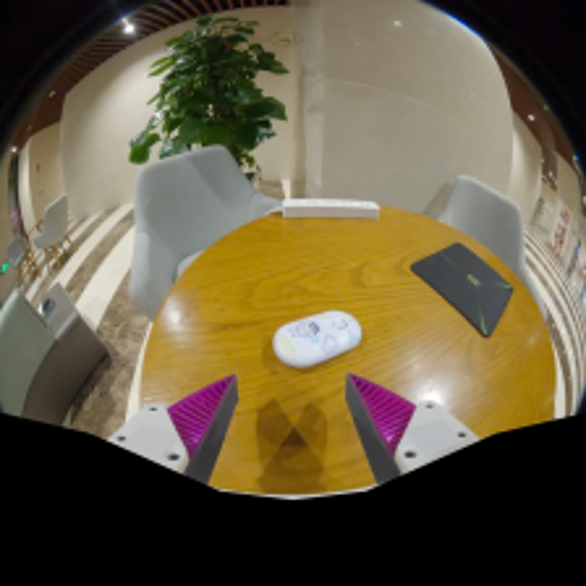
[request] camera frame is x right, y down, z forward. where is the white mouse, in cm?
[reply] 1.5, 5.6, 24.3
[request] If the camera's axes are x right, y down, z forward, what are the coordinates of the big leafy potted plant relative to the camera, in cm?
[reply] -63.3, -106.1, 91.8
